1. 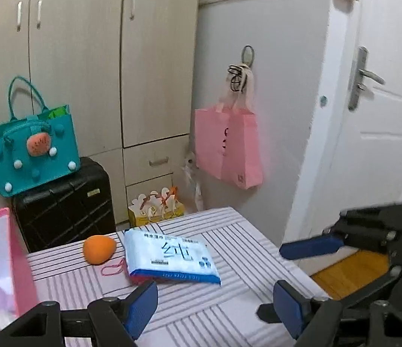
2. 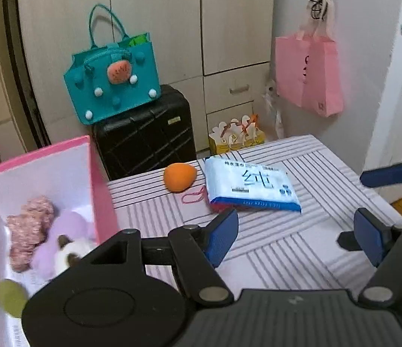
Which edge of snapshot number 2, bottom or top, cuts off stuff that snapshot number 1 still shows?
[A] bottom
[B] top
B
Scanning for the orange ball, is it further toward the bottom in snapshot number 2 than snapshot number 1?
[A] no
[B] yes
A
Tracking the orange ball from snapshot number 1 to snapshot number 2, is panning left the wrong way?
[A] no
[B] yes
B
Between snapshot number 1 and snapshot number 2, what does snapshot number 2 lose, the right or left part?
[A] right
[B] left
A
